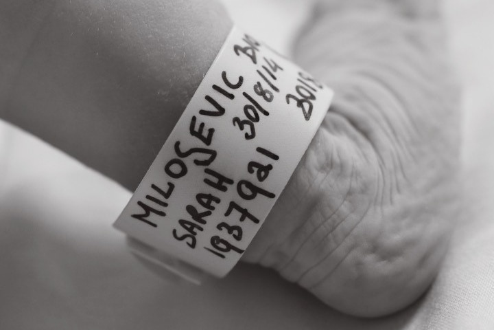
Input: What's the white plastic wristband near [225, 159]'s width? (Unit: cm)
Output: 2.0 centimeters.
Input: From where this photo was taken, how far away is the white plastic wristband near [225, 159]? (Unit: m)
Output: 0.149 meters.
